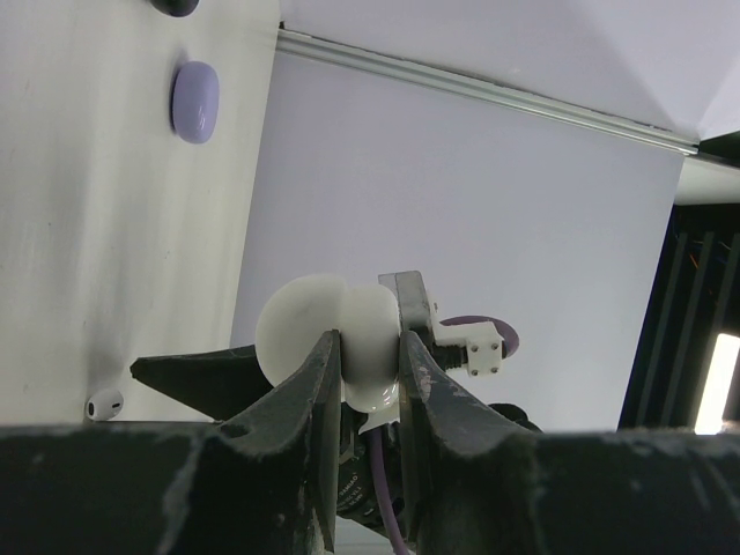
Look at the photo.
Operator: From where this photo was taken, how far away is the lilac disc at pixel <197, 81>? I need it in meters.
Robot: Roughly 0.265 meters.
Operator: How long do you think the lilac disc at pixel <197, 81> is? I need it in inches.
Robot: Roughly 1.9 inches.
